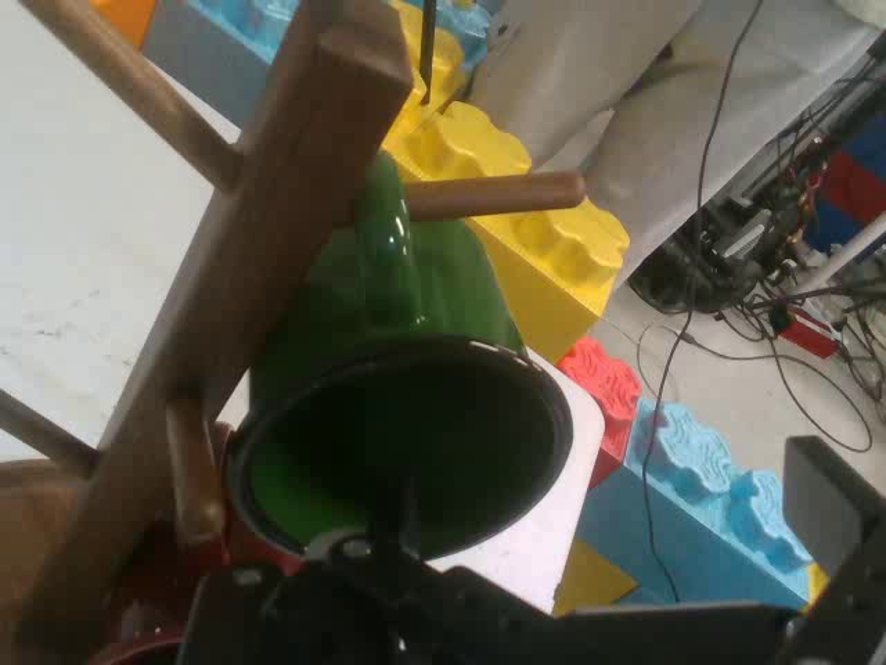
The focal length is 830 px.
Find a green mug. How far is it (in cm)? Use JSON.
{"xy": [402, 401], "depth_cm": 26.8}
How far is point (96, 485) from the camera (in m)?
0.270
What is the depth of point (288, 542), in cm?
23.5
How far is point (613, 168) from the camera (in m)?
1.024
